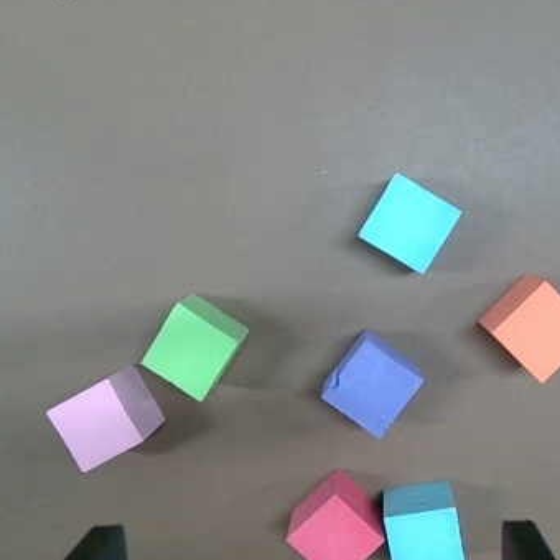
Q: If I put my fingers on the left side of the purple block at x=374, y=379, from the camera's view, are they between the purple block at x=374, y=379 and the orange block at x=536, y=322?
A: no
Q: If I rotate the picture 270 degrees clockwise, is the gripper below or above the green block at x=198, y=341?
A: above
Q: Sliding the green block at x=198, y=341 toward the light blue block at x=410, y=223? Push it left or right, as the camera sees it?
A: right
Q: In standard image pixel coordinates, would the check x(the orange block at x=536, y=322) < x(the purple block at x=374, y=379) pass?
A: no
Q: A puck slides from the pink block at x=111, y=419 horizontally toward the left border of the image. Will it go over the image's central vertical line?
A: no
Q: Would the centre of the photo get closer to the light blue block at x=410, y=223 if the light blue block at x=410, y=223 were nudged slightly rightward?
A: no
